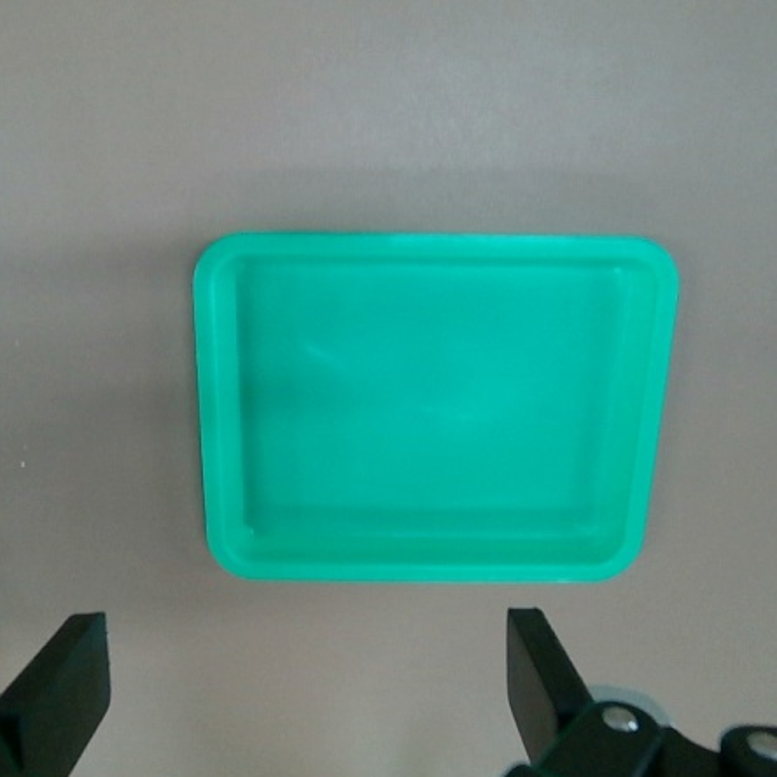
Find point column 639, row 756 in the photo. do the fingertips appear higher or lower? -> higher
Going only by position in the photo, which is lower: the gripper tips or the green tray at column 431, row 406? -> the gripper tips
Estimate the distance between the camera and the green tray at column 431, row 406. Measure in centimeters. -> 51.5 centimetres
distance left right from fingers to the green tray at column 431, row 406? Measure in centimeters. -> 7.4 centimetres to the right
